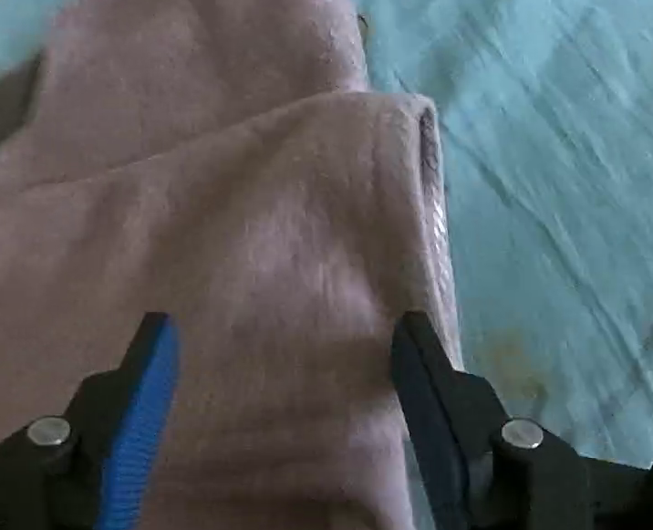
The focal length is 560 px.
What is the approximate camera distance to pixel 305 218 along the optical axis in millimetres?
147

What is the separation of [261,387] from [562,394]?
93 mm

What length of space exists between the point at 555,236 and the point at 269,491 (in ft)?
0.41

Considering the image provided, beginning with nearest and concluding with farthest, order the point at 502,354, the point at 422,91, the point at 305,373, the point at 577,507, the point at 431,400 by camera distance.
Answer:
the point at 577,507 < the point at 431,400 < the point at 305,373 < the point at 502,354 < the point at 422,91

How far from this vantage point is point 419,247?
135 millimetres

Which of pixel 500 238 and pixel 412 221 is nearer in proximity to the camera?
pixel 412 221

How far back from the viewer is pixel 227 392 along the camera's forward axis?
135 mm

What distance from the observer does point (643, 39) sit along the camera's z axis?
195mm

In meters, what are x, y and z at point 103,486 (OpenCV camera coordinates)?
(-0.031, 0.033, 0.072)

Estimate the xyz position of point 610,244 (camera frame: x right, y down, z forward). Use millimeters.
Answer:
(97, -5, 175)

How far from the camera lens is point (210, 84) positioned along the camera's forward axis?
0.21 metres

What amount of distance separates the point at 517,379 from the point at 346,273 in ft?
0.23

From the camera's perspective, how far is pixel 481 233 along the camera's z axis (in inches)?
7.52

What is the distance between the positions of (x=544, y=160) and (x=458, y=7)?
87 millimetres

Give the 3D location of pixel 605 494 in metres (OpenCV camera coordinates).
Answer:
(0.044, 0.037, 0.075)

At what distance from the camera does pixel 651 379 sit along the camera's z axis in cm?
15.3

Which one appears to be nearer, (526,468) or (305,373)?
(526,468)

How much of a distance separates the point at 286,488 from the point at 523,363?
0.08 metres

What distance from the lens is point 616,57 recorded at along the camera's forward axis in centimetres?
19.6

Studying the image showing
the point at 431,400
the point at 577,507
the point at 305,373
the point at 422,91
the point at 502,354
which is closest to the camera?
the point at 577,507

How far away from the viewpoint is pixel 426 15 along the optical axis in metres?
0.23

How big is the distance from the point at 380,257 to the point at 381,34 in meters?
0.14

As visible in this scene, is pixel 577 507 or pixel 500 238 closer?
pixel 577 507
